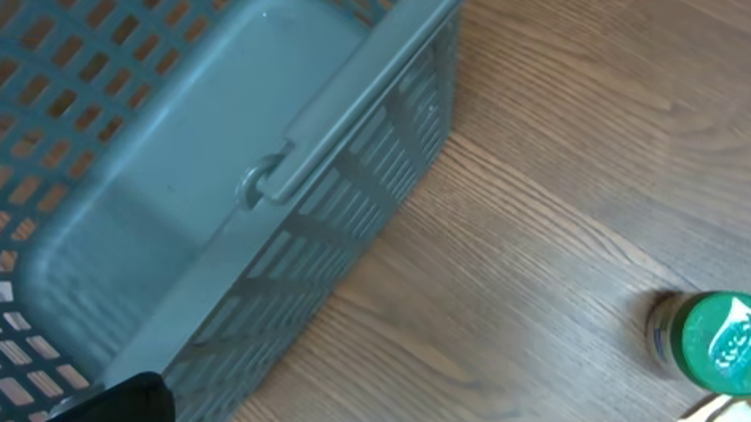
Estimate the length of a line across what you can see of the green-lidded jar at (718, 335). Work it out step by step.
True span ≈ 6.2 cm
Edges: (718, 292), (718, 392)
Span in pixels = 392 - 292 = 100 px
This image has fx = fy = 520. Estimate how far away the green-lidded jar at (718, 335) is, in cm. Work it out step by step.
Distance from the camera = focal length * true span / span in pixels = 520 * 6.2 / 100 = 32.2 cm
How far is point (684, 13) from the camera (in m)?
0.452
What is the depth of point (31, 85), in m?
0.351
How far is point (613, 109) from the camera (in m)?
0.443
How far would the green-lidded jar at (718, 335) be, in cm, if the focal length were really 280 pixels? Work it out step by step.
Distance from the camera = focal length * true span / span in pixels = 280 * 6.2 / 100 = 17.4 cm
